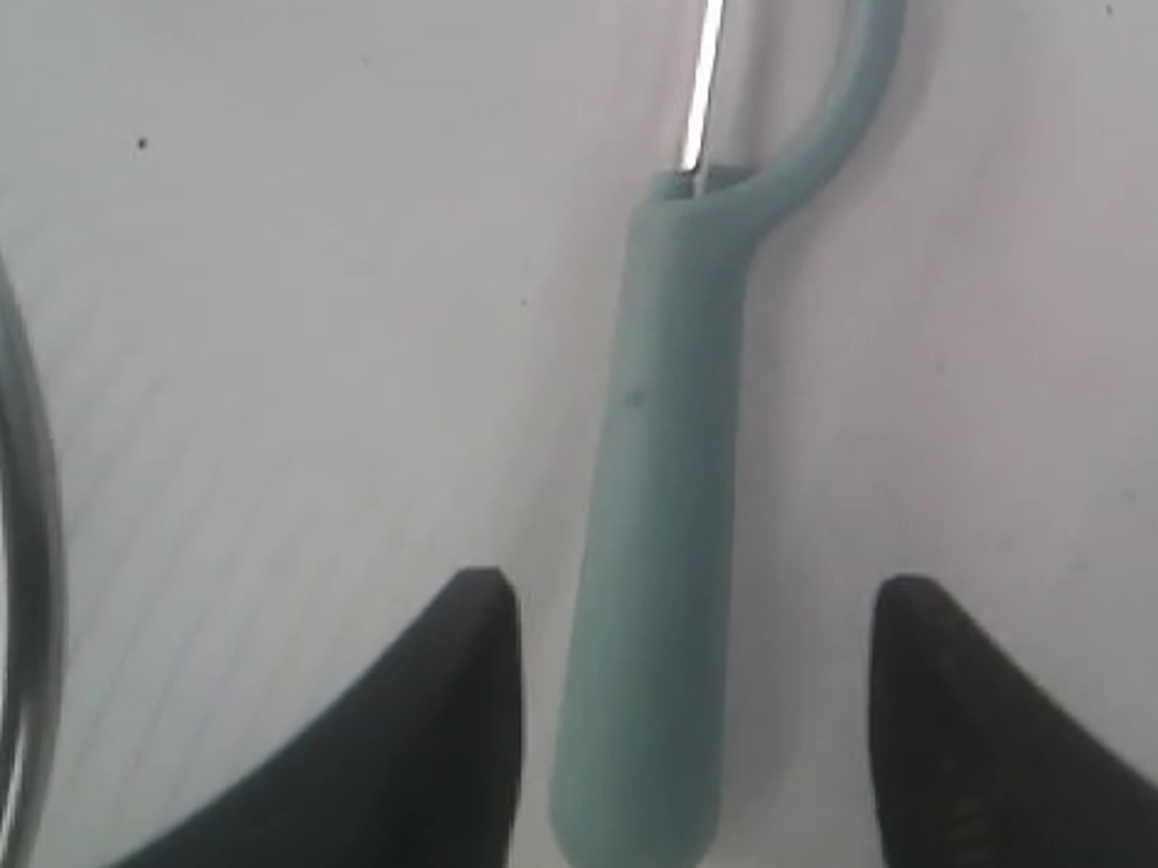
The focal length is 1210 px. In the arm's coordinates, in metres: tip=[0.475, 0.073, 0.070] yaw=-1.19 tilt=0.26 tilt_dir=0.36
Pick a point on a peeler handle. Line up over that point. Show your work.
Peeler handle: at (638, 758)
Where the gripper would land: (696, 556)
Offset right in the image ~ -0.008 m
Offset up in the image ~ -0.027 m
Image right, in the arm's axes = (cos(yaw), sin(yaw)) = (cos(-1.19), sin(-1.19)) = (0.372, -0.928)
Image up, in the arm's axes = (-sin(yaw), cos(yaw)) = (0.928, 0.372)
Move = offset right * image right + offset up * image up = -0.008 * (0.372, -0.928) + (-0.027) * (0.928, 0.372) = (-0.028, -0.003) m
Goal = tip + move = (0.475, 0.073) + (-0.028, -0.003) = (0.447, 0.070) m
Length of the move = sqrt((-0.028)**2 + (-0.003)**2) = 0.028 m
Already lined up (within 0.02 m)? 0.028 >= 0.02, so no
